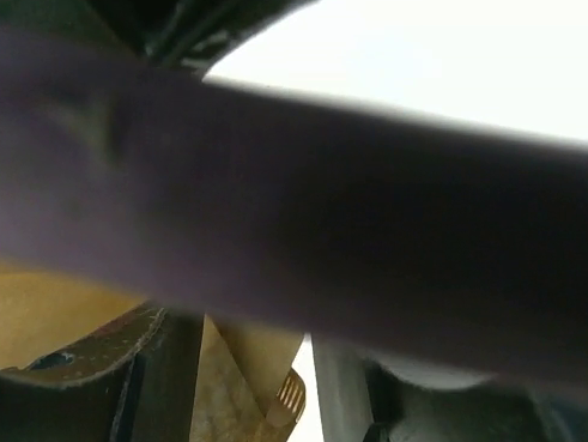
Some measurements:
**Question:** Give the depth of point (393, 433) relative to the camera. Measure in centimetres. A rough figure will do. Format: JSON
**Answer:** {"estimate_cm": 6}

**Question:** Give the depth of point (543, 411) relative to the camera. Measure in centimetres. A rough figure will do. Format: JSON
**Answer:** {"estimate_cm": 3}

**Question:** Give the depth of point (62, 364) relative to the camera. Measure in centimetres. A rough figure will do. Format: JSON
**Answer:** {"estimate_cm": 7}

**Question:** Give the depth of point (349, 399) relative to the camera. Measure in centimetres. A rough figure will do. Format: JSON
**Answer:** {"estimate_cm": 8}

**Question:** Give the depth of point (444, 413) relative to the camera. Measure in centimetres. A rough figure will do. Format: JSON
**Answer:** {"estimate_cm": 5}

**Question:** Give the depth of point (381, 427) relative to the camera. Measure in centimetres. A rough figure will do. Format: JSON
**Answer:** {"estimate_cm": 6}

